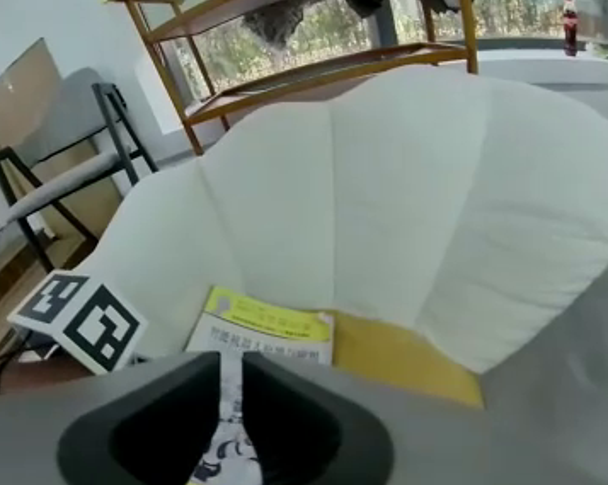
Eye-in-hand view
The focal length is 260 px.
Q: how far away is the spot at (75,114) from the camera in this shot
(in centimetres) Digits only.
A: 63.2
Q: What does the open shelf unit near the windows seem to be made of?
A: Brown wood
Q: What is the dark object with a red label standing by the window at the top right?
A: Bottle
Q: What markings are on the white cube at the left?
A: Its visible faces have black squares with blocky white patterns inside, like fiducial markers.
